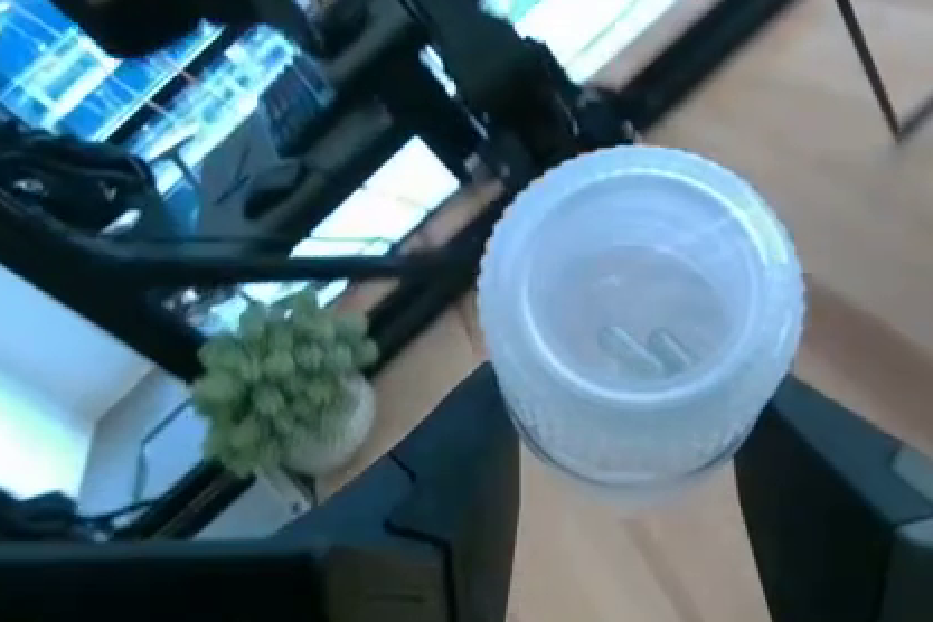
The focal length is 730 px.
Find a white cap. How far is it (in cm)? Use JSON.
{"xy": [641, 278], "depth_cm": 7.7}
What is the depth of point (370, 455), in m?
0.602
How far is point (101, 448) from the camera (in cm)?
307.5
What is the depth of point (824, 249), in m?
0.464
